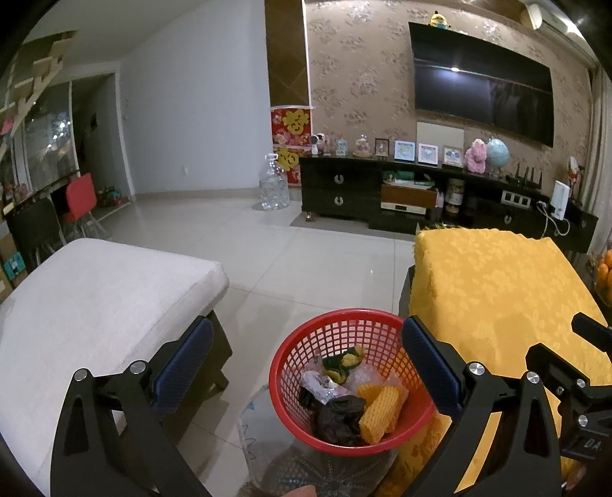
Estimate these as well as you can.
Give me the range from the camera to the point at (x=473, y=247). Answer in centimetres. Maybe 48.5 centimetres.
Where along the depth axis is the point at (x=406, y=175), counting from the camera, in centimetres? Maybe 130.4 centimetres.
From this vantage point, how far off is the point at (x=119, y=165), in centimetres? It's 249.6 centimetres away.
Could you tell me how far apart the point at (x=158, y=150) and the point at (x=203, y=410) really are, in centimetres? It comes to 277.2 centimetres.
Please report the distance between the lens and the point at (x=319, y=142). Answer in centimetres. 137.1 centimetres from the camera.
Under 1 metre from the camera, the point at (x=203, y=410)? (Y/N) Y.
